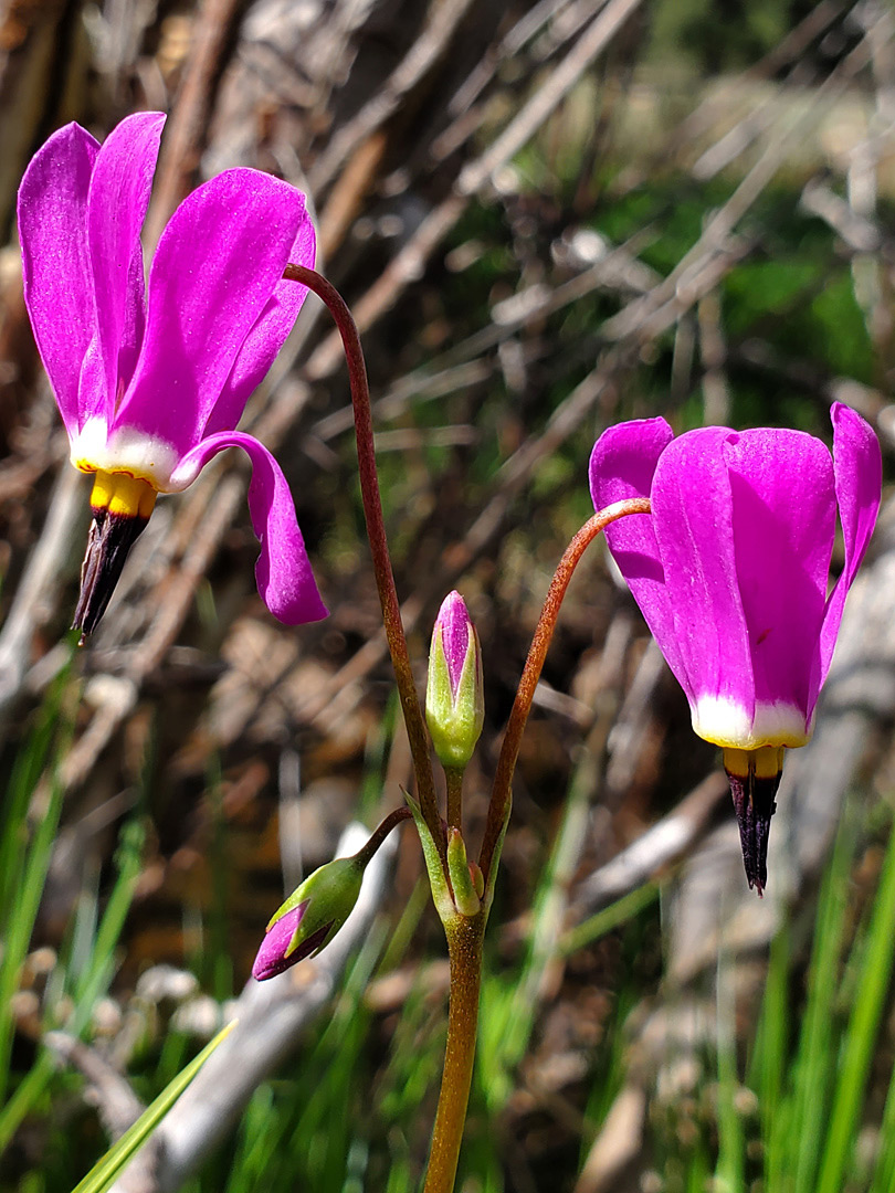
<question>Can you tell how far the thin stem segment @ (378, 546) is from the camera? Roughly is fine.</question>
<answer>Roughly 9cm from the viewpoint.</answer>
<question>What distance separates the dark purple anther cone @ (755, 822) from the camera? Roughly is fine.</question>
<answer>About 9cm.</answer>
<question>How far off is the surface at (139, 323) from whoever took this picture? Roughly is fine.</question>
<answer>Its depth is about 9cm.</answer>
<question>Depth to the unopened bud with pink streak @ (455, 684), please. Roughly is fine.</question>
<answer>Its depth is about 9cm.</answer>
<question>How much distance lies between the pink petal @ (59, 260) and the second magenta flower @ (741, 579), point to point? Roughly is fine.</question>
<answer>That's roughly 4cm.</answer>
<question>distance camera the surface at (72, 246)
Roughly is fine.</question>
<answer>About 9cm.</answer>
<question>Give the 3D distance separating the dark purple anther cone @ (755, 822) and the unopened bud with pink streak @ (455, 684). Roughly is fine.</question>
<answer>I get 2cm.</answer>
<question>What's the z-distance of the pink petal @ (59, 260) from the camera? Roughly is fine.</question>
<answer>Depth: 9cm.</answer>
